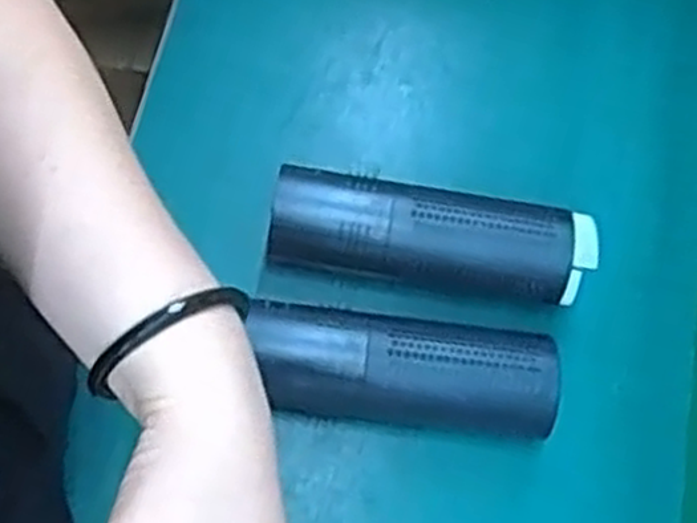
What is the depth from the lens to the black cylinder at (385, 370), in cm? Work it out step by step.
Opposite edges: (253, 352), (559, 390)
True span across the view: about 16.4 cm
Apparent span = sqrt((559 - 253)^2 + (390 - 352)^2) = 308 px
Focal length: about 1010 px
Depth = focal length * true span / apparent span = 1010 * 16.4 / 308 = 53.8 cm
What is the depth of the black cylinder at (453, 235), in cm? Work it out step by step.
Opposite edges: (271, 212), (596, 264)
True span across the view: about 18.3 cm
Apparent span = sqrt((596 - 271)^2 + (264 - 212)^2) = 329 px
Depth = focal length * true span / apparent span = 1010 * 18.3 / 329 = 56.2 cm
